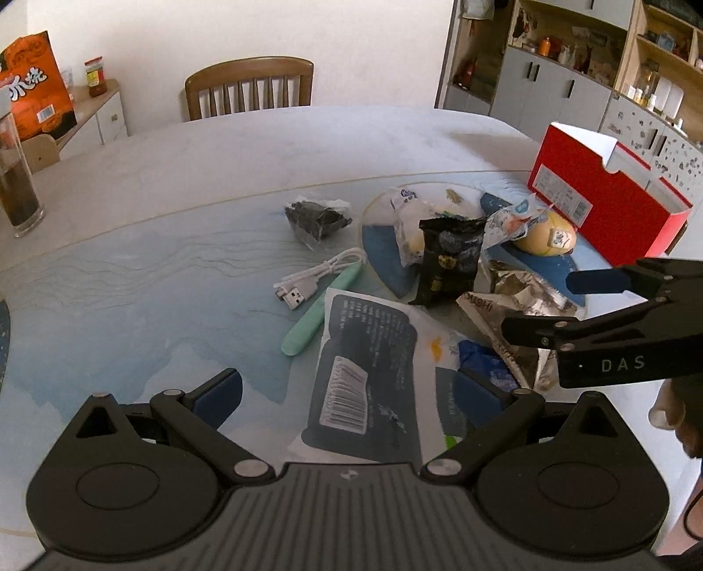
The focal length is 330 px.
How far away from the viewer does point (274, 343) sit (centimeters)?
21.8 centimeters, roughly.
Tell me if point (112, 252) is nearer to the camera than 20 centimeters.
No.
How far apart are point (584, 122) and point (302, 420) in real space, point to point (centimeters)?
Straight line: 239.7 centimeters.
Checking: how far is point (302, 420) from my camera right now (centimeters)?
About 18.3 centimeters from the camera.
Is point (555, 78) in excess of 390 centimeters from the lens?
No.
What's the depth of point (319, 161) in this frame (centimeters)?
It's 39.7 centimeters away.
